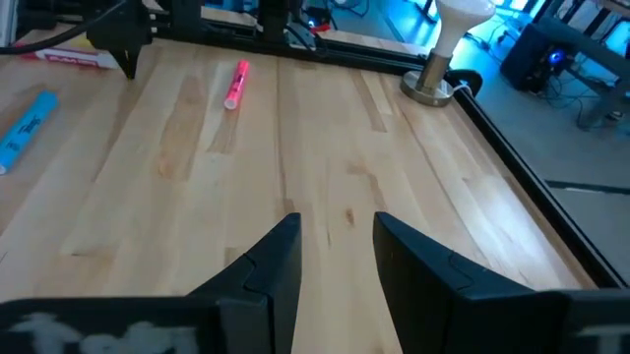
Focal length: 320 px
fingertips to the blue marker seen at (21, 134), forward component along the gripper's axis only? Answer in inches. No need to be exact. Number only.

8

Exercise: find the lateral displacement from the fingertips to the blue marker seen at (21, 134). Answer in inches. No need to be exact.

12 to the left

